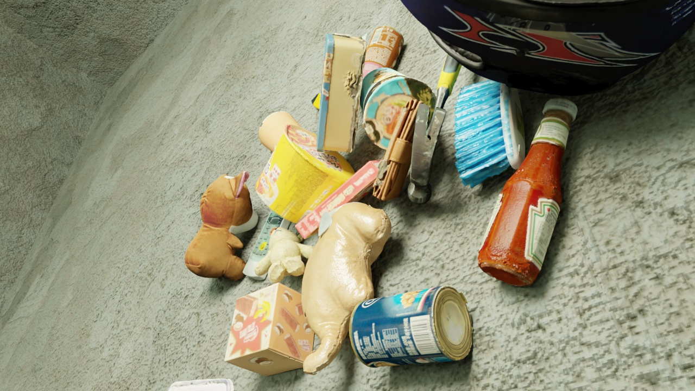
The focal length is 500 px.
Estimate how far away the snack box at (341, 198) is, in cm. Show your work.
Opposite edges: (298, 232), (380, 161)
True span across the line of sight ≈ 16.0 cm
Apparent span = √((380 − 298)² + (232 − 161)²) = 108 px
Depth = focal length × true span / apparent span = 500 × 16.0 / 108 = 74.1 cm
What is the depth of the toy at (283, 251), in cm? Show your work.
Opposite edges: (294, 233), (272, 282)
True span across the line of sight ≈ 8.1 cm
Apparent span = √((294 − 272)² + (282 − 233)²) = 54 px
Depth = focal length × true span / apparent span = 500 × 8.1 / 54 = 75.0 cm
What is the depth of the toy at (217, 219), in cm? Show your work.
Opposite edges: (243, 171), (214, 277)
True span across the line of sight ≈ 20.3 cm
Apparent span = √((243 − 214)² + (277 − 171)²) = 110 px
Depth = focal length × true span / apparent span = 500 × 20.3 / 110 = 92.3 cm
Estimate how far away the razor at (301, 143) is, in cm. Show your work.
Opposite edges: (288, 139), (316, 142)
True span across the line of sight ≈ 5.7 cm
Apparent span = √((316 − 288)² + (142 − 139)²) = 28 px
Depth = focal length × true span / apparent span = 500 × 5.7 / 28 = 101.8 cm
